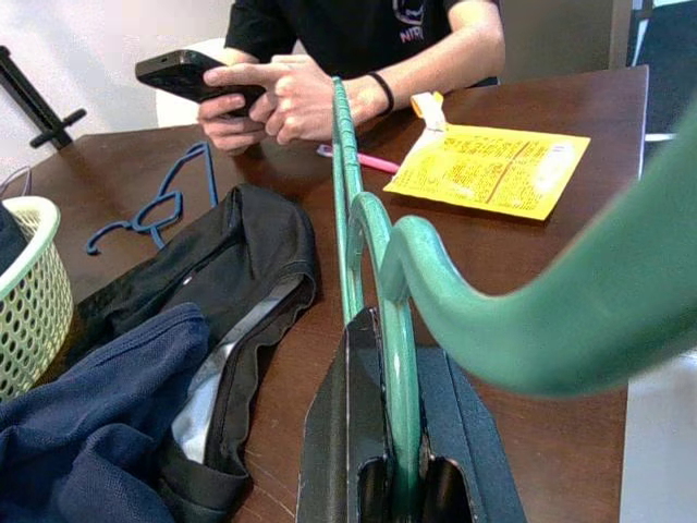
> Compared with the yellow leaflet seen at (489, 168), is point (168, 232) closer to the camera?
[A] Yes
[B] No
B
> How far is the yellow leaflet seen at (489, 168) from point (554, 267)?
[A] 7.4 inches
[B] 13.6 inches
B
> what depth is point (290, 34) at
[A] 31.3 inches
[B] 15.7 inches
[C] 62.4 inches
A
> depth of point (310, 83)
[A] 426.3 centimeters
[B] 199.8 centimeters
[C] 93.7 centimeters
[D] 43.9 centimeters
D
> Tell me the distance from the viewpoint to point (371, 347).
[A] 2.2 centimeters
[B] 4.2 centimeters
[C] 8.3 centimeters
C
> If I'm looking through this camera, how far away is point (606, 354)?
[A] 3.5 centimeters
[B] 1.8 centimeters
A
